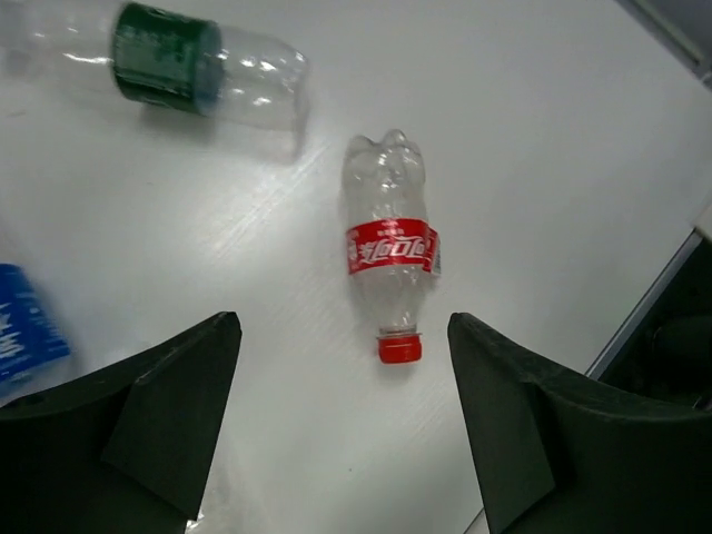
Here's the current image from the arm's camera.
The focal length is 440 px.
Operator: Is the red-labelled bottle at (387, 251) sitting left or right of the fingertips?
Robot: right
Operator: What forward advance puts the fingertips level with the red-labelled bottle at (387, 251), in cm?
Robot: 10.6
